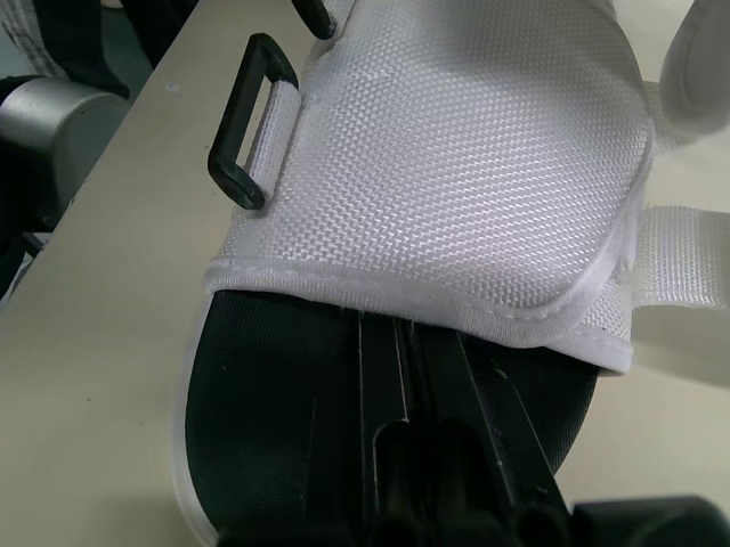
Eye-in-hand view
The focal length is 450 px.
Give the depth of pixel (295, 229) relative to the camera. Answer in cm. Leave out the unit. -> 8.6
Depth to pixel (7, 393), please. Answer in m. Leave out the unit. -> 0.103
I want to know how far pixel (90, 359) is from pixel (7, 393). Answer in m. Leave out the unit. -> 0.018
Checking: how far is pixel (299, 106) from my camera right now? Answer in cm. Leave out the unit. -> 9.8
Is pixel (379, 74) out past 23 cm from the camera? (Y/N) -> N
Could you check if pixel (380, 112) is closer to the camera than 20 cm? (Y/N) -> Y
